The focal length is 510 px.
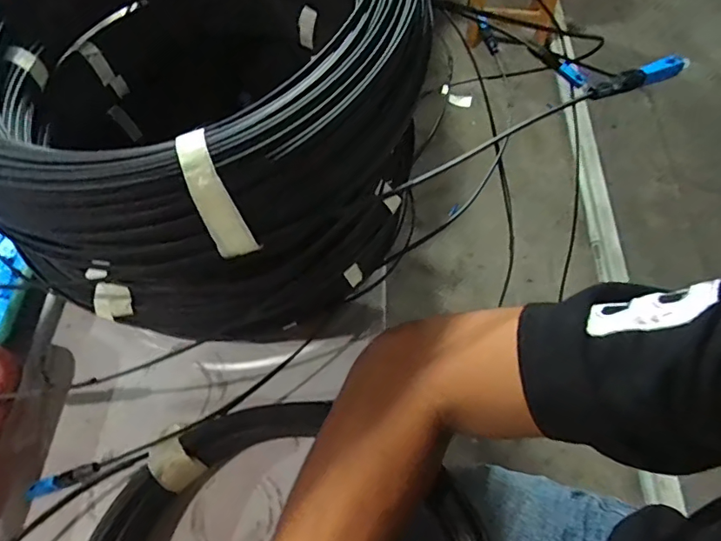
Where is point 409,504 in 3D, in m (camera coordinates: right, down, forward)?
(0.028, 0.136, 0.299)

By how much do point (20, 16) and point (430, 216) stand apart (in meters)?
1.03

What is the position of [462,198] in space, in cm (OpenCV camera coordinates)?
(24.5, -17.3, 123.2)

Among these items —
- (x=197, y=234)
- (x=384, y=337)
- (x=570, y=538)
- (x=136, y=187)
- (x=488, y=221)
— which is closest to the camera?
(x=136, y=187)

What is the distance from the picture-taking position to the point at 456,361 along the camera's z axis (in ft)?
0.97

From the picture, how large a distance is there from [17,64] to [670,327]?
16.86 inches

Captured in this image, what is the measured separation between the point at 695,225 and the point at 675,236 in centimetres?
9.5

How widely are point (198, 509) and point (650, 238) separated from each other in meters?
1.36

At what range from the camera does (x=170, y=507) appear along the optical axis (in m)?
0.37

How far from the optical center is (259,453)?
391 mm

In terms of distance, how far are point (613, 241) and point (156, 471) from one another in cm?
127.3

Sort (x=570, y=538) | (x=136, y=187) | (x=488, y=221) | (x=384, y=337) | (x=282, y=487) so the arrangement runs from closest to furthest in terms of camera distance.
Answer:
(x=136, y=187) → (x=384, y=337) → (x=282, y=487) → (x=570, y=538) → (x=488, y=221)

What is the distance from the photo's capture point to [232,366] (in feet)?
1.41

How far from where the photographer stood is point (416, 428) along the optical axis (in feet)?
0.96

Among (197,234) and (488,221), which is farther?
(488,221)

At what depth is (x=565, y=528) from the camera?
487 millimetres

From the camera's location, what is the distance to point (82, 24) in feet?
1.27

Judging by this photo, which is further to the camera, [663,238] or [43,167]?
[663,238]

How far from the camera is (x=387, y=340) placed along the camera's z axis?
0.34 m

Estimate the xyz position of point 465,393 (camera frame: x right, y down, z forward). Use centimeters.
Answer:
(5.9, 6.9, 28.9)

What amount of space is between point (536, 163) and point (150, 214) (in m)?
1.38

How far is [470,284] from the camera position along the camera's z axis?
131.4cm
